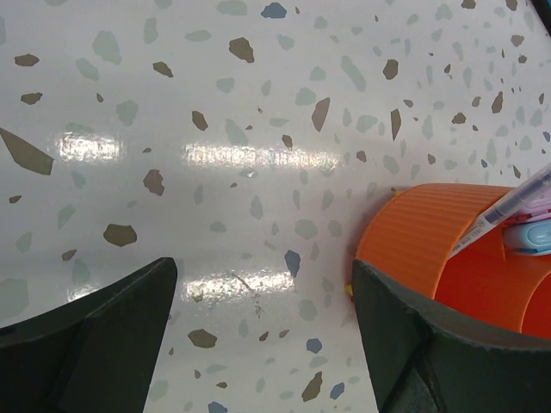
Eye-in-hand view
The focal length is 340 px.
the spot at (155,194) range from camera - 214 millimetres
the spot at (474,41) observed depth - 318 millimetres
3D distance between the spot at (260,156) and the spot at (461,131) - 208 millimetres
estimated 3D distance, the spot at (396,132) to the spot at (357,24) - 93 millimetres
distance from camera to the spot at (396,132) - 288 millimetres
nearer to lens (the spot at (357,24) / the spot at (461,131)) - the spot at (357,24)
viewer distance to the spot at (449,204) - 211 millimetres
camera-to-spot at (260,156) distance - 240 millimetres
